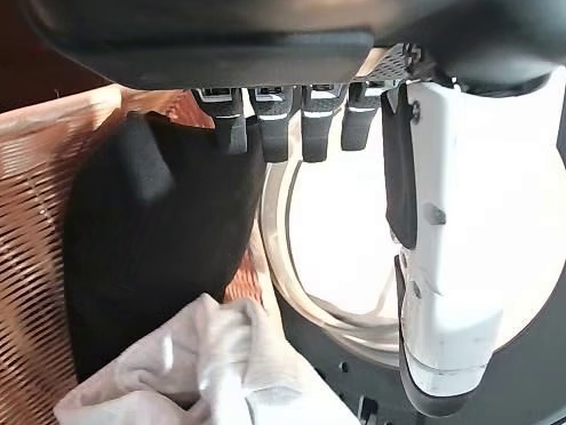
> What's the depth to point (4, 10)? Answer in cm. Return JSON.
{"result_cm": 24.2}
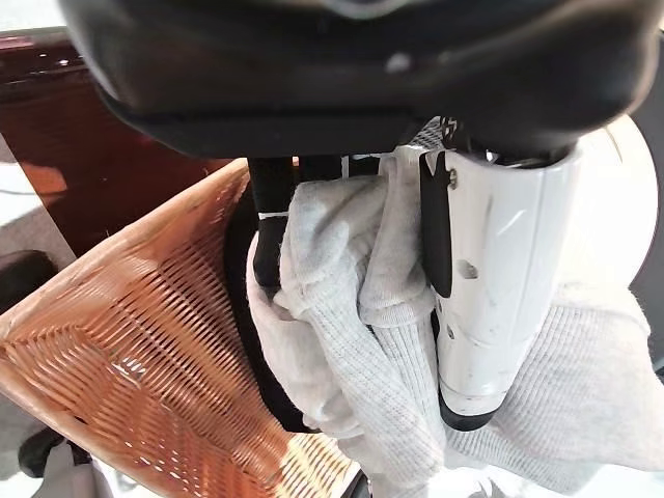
> What's the depth to point (231, 195)? Answer in cm. Return JSON.
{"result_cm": 25.6}
